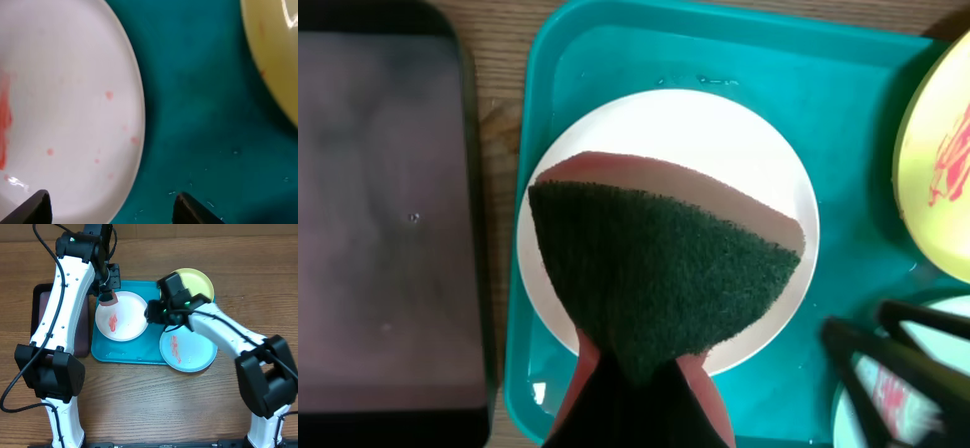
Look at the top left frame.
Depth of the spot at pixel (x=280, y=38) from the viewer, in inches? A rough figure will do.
5 inches.

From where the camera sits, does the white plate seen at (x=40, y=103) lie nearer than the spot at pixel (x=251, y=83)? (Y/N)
N.

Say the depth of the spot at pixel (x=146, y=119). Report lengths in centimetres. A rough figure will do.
15 centimetres.

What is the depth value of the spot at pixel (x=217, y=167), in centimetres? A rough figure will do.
14 centimetres.

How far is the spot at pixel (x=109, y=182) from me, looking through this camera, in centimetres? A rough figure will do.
16 centimetres.

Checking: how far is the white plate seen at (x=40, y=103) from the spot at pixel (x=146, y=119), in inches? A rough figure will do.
3 inches.

